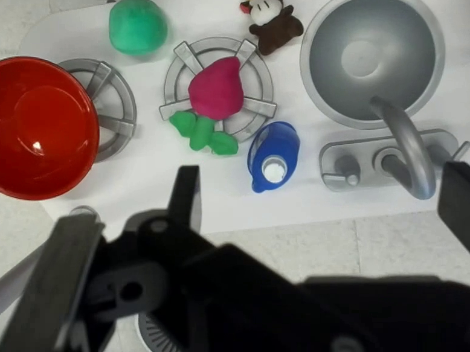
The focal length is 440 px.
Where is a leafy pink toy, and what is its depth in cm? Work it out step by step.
Pixel: (214, 85)
Opposite edges: (212, 63), (219, 119)
Apparent size = sqrt((219 - 212)**2 + (119 - 63)**2) = 56 px
Physical size ~ 6.1 cm
Distance from the camera = focal length * physical size / apparent size = 440 * 6.1 / 56 = 47.9 cm
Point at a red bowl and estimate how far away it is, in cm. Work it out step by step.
Pixel: (29, 133)
Opposite edges: (28, 57), (28, 199)
Apparent size = 199 - 57 = 142 px
Physical size ~ 15.6 cm
Distance from the camera = focal length * physical size / apparent size = 440 * 15.6 / 142 = 48.3 cm
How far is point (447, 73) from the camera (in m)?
0.514
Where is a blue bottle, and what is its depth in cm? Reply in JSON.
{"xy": [273, 151], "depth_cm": 44.8}
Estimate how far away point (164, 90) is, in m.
0.537
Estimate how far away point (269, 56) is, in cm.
52.2
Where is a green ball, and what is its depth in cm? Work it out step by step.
Pixel: (136, 17)
Opposite edges: (109, 25), (167, 25)
Apparent size = 167 - 109 = 58 px
Physical size ~ 6.3 cm
Distance from the camera = focal length * physical size / apparent size = 440 * 6.3 / 58 = 47.8 cm
